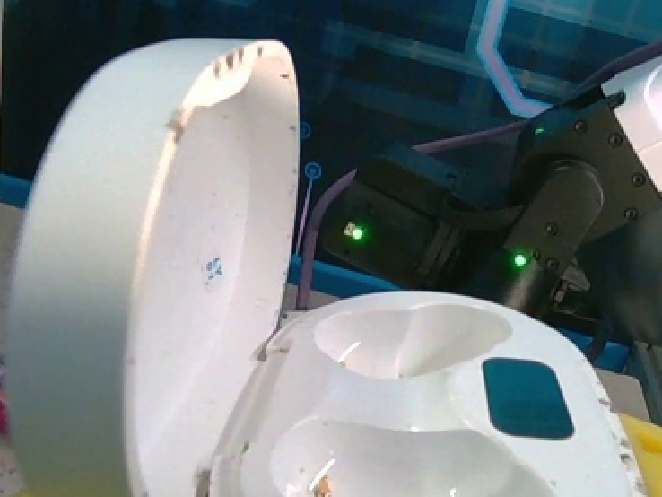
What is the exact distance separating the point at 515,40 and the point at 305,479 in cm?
61.0

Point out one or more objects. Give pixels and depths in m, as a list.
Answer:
- open white charging case [420,476]: 0.069 m

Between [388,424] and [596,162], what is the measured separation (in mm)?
277

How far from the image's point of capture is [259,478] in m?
0.069

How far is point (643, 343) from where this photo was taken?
69.3 cm

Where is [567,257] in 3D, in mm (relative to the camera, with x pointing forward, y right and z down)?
(323, 113, 4)

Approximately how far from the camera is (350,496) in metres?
0.069

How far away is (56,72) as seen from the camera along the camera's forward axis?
744 mm

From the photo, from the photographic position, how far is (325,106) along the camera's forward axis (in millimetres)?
687

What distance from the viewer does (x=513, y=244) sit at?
32.8cm

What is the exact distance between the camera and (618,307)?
0.689 metres

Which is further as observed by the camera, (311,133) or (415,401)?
(311,133)

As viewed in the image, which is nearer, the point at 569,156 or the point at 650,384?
the point at 569,156

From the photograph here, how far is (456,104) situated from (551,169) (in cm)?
35.3

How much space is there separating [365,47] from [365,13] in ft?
0.104

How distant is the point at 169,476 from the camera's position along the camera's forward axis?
0.071 meters

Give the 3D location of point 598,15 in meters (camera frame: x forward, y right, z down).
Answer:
(0.588, 0.238, -0.209)

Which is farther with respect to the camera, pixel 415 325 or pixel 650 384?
pixel 650 384
